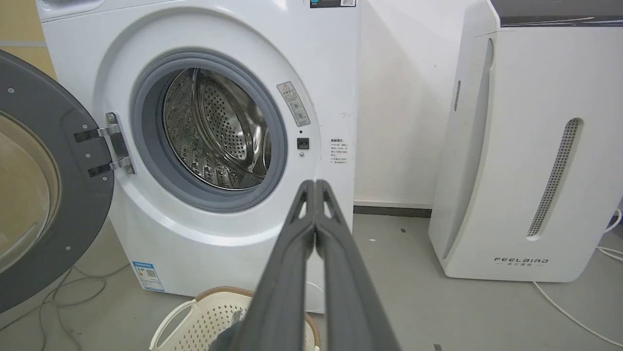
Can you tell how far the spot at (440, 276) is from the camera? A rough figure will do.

roughly 738 millimetres

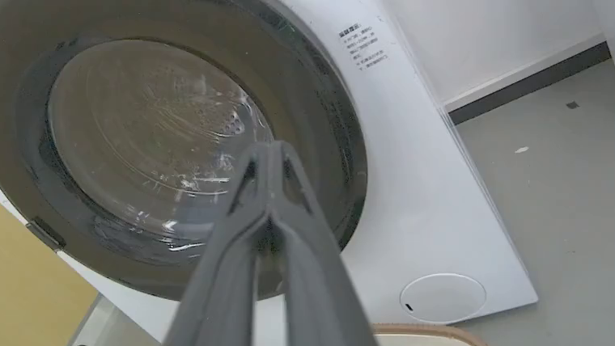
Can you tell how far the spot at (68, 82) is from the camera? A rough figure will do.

roughly 437 millimetres

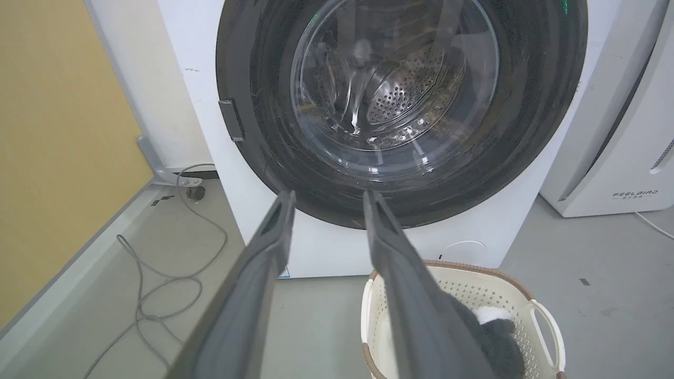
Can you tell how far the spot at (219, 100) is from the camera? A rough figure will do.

roughly 355 millimetres

